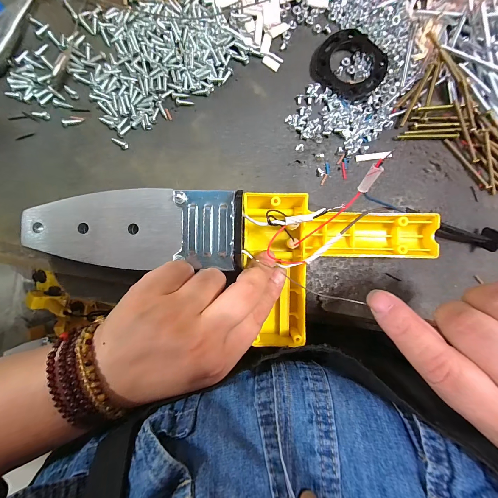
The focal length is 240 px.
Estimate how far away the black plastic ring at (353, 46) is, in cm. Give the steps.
Edges: (323, 41), (374, 90)
True size ~ 5.9 cm
Size in pixels = sqrt((374 - 323)**2 + (90 - 41)**2) = 71 px
Distance from the camera = focal length * true size / size in pixels = 240 * 5.9 / 71 = 19.9 cm
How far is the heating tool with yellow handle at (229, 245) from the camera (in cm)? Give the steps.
Edges: (20, 229), (438, 256)
True size ~ 31.2 cm
Size in pixels = sqrt((438 - 20)**2 + (256 - 229)**2) = 419 px
Distance from the camera = focal length * true size / size in pixels = 240 * 31.2 / 419 = 17.9 cm
